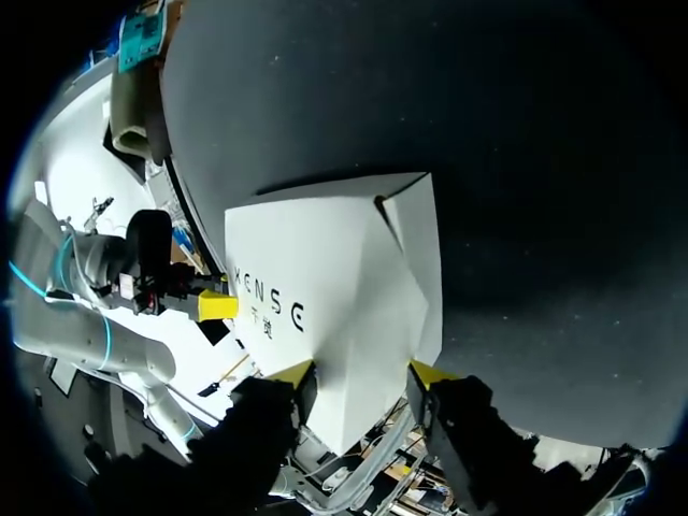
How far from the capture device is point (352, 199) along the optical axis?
0.081 m

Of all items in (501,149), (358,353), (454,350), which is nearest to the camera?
(501,149)

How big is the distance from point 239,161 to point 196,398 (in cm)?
413.4

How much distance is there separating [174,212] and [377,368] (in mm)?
1481

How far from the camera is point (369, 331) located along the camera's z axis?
0.097 m

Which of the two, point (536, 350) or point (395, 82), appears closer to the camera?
point (395, 82)

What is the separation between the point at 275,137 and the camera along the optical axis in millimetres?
146

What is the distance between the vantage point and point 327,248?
0.306ft

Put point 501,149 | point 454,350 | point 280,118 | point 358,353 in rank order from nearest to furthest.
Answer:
1. point 501,149
2. point 358,353
3. point 280,118
4. point 454,350

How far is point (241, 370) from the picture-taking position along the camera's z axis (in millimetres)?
2954

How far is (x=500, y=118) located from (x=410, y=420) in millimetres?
1102

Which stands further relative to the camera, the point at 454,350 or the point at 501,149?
the point at 454,350

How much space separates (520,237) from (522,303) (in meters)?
0.040

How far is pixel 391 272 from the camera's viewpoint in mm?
92

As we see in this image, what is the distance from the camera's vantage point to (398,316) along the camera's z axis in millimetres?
105

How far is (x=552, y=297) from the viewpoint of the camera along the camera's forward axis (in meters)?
0.085

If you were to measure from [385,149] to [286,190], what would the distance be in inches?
3.48

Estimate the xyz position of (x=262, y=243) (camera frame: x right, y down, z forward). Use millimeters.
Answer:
(-65, -21, 143)

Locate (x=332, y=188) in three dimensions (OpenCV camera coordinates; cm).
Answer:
(-1.2, -4.1, 10.2)

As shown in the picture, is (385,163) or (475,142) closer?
(475,142)

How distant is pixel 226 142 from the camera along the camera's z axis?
0.198 metres

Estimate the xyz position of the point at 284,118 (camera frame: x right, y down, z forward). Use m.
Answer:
(-0.054, -0.113, 0.129)

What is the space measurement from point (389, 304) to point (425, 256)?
3.0 centimetres
